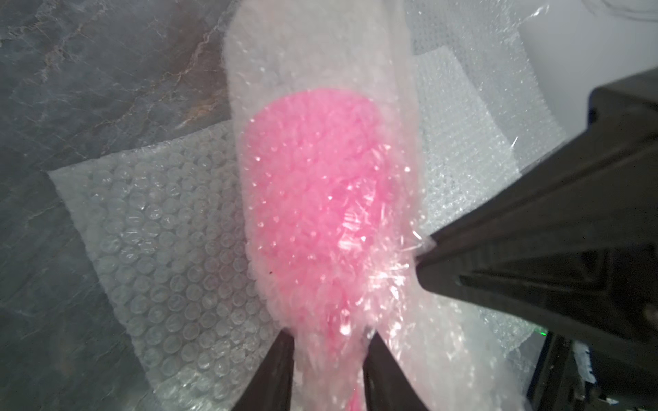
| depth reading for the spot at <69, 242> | 0.132 metres |
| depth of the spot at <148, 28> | 0.175 metres |
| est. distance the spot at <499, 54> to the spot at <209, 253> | 0.457 metres |
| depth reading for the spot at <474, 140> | 0.260 metres |
